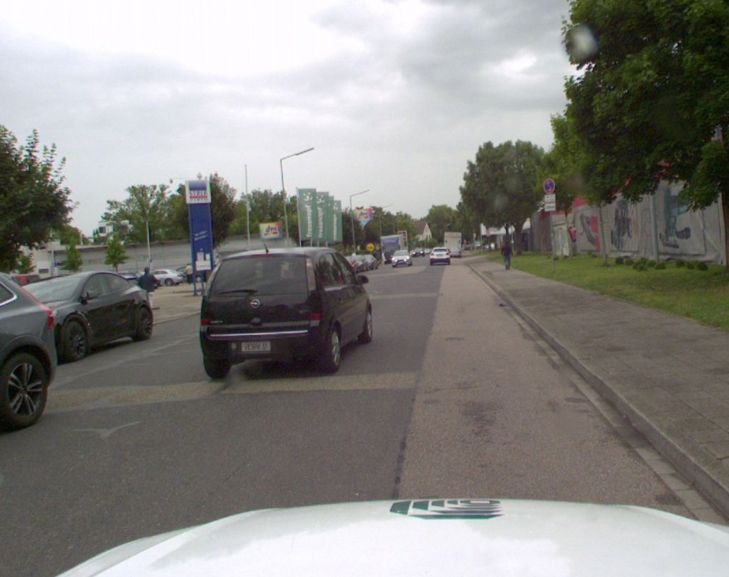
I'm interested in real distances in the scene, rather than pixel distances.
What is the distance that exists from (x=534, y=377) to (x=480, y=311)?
27.0ft

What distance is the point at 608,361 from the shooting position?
769 centimetres

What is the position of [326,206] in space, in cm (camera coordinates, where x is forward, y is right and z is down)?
(5659, -274, -677)

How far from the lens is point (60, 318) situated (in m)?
7.79

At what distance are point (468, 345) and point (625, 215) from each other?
25478 mm

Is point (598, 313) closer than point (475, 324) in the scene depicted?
Yes

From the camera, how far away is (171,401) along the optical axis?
764cm

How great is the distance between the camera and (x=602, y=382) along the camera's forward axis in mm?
6888

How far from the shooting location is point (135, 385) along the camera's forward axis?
9055 millimetres

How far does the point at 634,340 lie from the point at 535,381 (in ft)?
7.02

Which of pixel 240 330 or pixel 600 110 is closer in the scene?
pixel 240 330

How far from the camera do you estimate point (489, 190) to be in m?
56.9

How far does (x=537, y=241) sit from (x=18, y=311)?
65089 millimetres

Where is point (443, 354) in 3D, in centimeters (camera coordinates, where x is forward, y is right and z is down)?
(961, 121, 91)

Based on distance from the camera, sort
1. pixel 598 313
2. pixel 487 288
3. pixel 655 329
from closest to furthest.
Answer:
pixel 655 329, pixel 598 313, pixel 487 288

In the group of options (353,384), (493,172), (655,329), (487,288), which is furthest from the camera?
(493,172)

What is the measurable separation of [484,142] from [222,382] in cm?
5499

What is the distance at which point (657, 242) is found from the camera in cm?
2520

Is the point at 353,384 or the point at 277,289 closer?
the point at 353,384

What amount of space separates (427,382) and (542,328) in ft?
14.4

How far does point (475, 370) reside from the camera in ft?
26.9

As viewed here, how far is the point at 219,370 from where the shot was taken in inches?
343

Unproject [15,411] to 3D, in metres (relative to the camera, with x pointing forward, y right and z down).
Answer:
(6.99, -3.28, 1.14)
